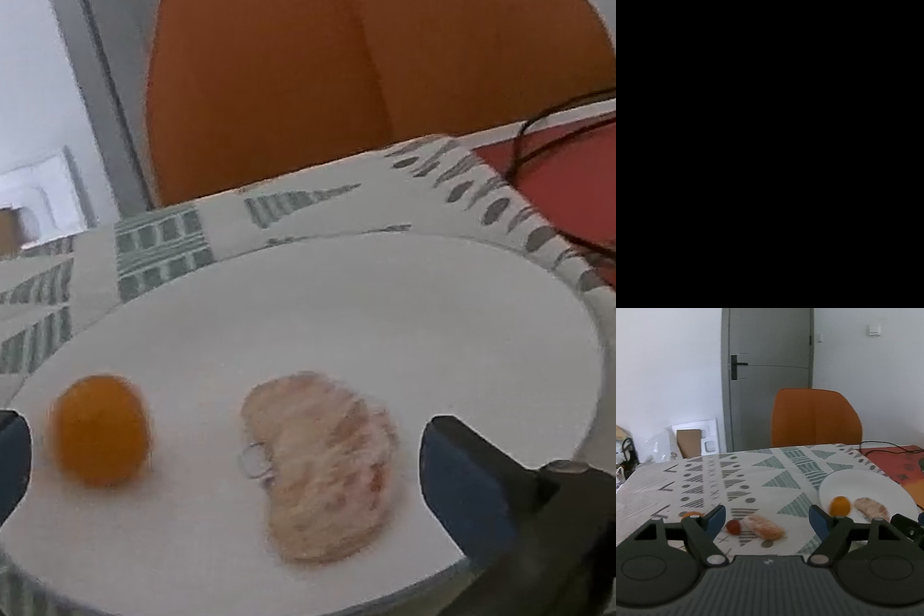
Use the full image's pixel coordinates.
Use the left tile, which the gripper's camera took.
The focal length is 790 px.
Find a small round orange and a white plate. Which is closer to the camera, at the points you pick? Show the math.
Small round orange: pixel (101, 430), depth ≈ 23.9 cm
White plate: pixel (463, 300), depth ≈ 28.1 cm
Compare the depths: 23.9 < 28.1
Closer to the camera: small round orange
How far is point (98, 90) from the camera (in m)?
1.688
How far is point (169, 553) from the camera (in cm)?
22.9
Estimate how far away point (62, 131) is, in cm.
172.8
